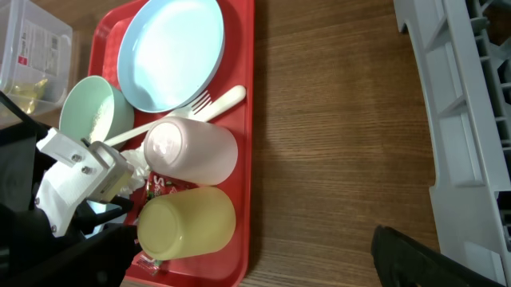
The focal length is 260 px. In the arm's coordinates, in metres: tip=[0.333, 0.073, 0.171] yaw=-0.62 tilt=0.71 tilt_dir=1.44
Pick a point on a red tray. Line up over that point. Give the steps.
Red tray: pixel (215, 269)
Going straight down, the gripper lands at: (322, 209)
Offset right in the picture ≈ -0.121 m
Offset up in the picture ≈ -0.072 m
Picture right, in the arm's axes = (cos(yaw), sin(yaw)) = (cos(-0.62), sin(-0.62)) = (0.814, -0.581)
Picture up, in the arm's axes = (-sin(yaw), cos(yaw)) = (0.581, 0.814)
Move = offset right × picture right + offset up × picture up = -0.121 × (0.814, -0.581) + (-0.072) × (0.581, 0.814) = (-0.140, 0.012) m
New position = tip + move = (0.333, 0.073) + (-0.140, 0.012) = (0.193, 0.085) m
Length of the move = √((-0.140)² + 0.012²) = 0.141 m
Already lined up (within 0.02 m)? 0.141 ≥ 0.02, so no
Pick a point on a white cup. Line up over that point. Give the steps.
White cup: pixel (190, 147)
Going straight down, the gripper lands at: (322, 209)
Offset right in the picture ≈ -0.104 m
Offset up in the picture ≈ 0.056 m
Picture right, in the arm's axes = (cos(yaw), sin(yaw)) = (cos(-0.62), sin(-0.62)) = (0.814, -0.581)
Picture up, in the arm's axes = (-sin(yaw), cos(yaw)) = (0.581, 0.814)
Move = offset right × picture right + offset up × picture up = -0.104 × (0.814, -0.581) + 0.056 × (0.581, 0.814) = (-0.052, 0.106) m
New position = tip + move = (0.333, 0.073) + (-0.052, 0.106) = (0.281, 0.179) m
Length of the move = √((-0.052)² + 0.106²) = 0.118 m
Already lined up (within 0.02 m)? 0.118 ≥ 0.02, so no
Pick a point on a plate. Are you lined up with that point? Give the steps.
Plate: pixel (171, 52)
Going straight down, the gripper lands at: (322, 209)
Offset right in the picture ≈ -0.205 m
Offset up in the picture ≈ 0.215 m
Picture right, in the arm's axes = (cos(yaw), sin(yaw)) = (cos(-0.62), sin(-0.62)) = (0.814, -0.581)
Picture up, in the arm's axes = (-sin(yaw), cos(yaw)) = (0.581, 0.814)
Move = offset right × picture right + offset up × picture up = -0.205 × (0.814, -0.581) + 0.215 × (0.581, 0.814) = (-0.042, 0.294) m
New position = tip + move = (0.333, 0.073) + (-0.042, 0.294) = (0.291, 0.367) m
Length of the move = √((-0.042)² + 0.294²) = 0.297 m
Lined up (within 0.02 m)? 0.297 ≥ 0.02, so no
